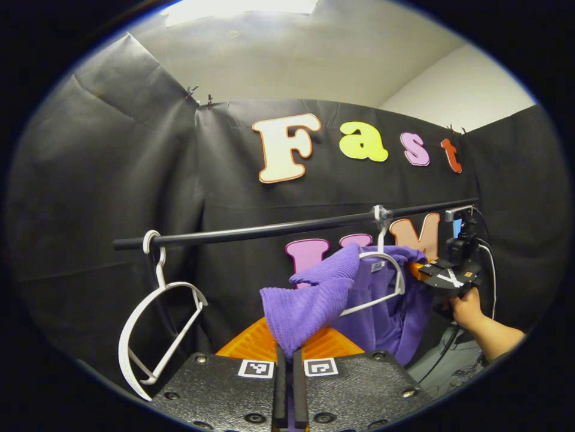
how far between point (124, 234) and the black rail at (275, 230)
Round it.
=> approx. 0.31 m
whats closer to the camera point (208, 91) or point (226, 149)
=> point (226, 149)
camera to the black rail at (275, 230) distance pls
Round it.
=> approx. 0.24 m
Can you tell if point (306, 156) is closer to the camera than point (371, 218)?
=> nope
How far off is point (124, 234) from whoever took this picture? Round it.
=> approx. 0.27 m
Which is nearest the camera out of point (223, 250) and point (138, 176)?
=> point (138, 176)
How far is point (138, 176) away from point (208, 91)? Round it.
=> approx. 1.68 m
